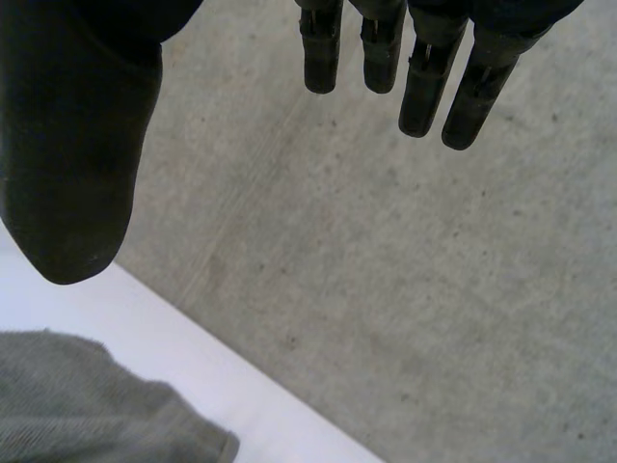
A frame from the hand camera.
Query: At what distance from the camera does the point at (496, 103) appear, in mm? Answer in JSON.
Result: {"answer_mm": 583}
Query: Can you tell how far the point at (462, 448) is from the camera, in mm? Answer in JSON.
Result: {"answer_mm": 584}
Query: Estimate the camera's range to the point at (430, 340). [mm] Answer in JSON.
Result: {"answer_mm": 597}
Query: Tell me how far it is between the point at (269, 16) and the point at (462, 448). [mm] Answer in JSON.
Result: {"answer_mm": 780}
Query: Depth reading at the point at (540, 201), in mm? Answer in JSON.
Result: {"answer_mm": 568}
